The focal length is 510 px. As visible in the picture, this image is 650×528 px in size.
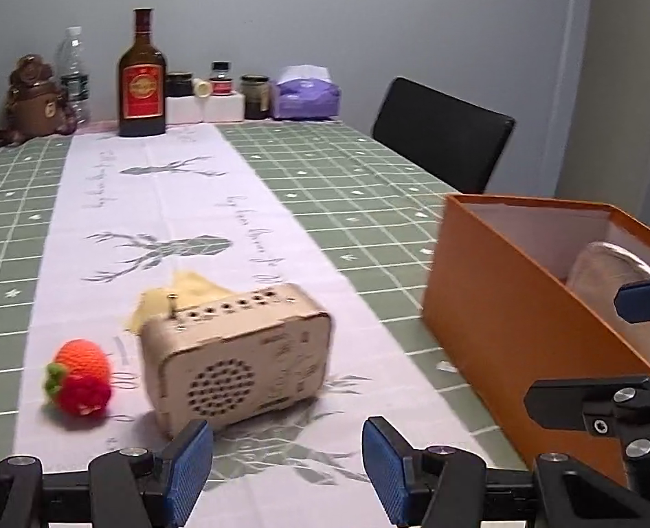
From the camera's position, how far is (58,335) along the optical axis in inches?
14.65

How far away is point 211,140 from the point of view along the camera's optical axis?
36.38 inches

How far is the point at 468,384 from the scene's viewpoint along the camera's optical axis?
380mm

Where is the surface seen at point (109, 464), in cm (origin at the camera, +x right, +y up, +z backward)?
(-4.3, -4.0, -9.2)

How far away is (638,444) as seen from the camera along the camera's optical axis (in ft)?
0.340

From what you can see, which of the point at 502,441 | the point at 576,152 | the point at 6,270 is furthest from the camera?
the point at 576,152

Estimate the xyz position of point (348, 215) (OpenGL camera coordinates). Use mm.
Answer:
(30, 62, -653)

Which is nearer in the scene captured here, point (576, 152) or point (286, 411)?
point (286, 411)

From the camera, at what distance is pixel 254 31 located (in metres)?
1.085

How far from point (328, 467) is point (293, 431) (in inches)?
1.43

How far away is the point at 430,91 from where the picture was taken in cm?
99.6

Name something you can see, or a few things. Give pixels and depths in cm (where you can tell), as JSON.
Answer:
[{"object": "yellow cloth", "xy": [200, 291]}, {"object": "white runner", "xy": [161, 232], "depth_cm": 55.7}, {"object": "knitted strawberry", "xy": [81, 374], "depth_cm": 29.2}, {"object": "small wooden radio", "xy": [236, 357], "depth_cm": 28.7}]

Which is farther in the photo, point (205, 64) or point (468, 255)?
point (205, 64)

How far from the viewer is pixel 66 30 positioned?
0.917m

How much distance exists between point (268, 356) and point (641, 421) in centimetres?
22.1

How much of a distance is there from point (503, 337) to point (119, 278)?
0.342 meters

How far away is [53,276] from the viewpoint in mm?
452

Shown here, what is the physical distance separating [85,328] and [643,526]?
0.408 metres
